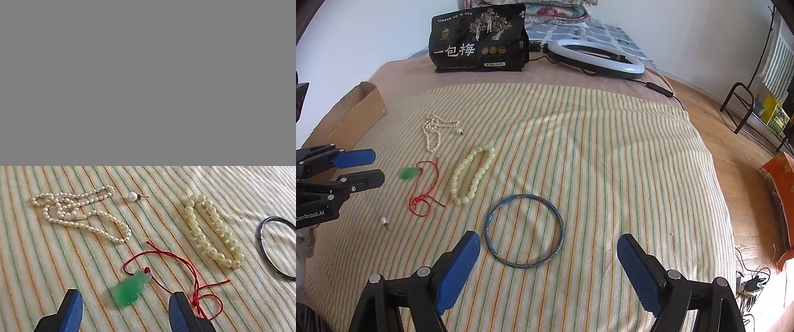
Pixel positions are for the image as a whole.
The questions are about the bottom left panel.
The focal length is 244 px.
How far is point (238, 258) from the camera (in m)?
0.183
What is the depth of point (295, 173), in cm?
27.6
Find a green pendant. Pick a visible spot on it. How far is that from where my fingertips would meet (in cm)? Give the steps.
Where the fingertips would meet: pixel (122, 299), depth: about 13.1 cm
Green pendant: pixel (130, 291), depth: about 16.4 cm
Forward = object depth - fingertip depth = 16.4 - 13.1 = 3.3 cm
Right of the fingertips: about 0.5 cm
Down from the fingertips: about 0.3 cm
Total distance = sqrt(forward^2 + right^2 + down^2) = sqrt(3.3^2 + 0.5^2 + 0.3^2) = 3.4 cm
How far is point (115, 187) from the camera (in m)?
0.223
